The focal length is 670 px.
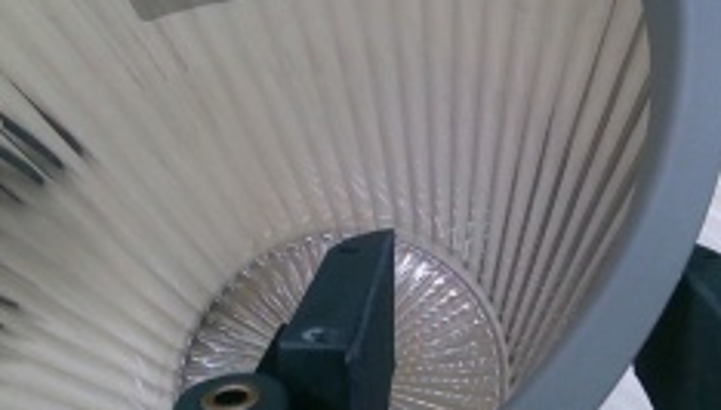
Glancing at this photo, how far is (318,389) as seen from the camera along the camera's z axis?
2.76 inches

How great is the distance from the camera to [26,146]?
0.218 m

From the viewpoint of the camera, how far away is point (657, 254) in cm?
7.4

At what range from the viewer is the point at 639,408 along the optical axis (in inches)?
12.06

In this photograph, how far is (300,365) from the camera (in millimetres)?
70
